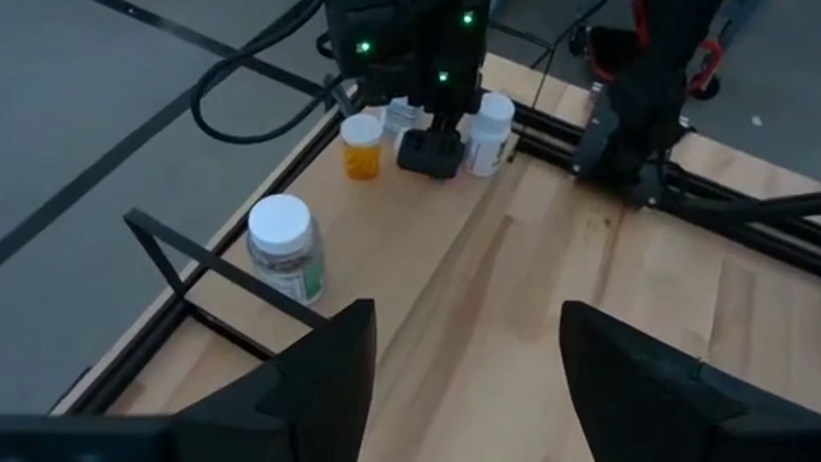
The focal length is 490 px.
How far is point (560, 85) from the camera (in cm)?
79.4
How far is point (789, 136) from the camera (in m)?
2.085
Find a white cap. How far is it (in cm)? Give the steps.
Location: (281, 228)
Opposite edges: (248, 224), (310, 224)
Size in pixels = 310 - 248 = 62 px
True size ≈ 4.9 cm
Depth = focal length * true size / size in pixels = 490 * 4.9 / 62 = 38.7 cm
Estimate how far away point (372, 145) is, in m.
0.535
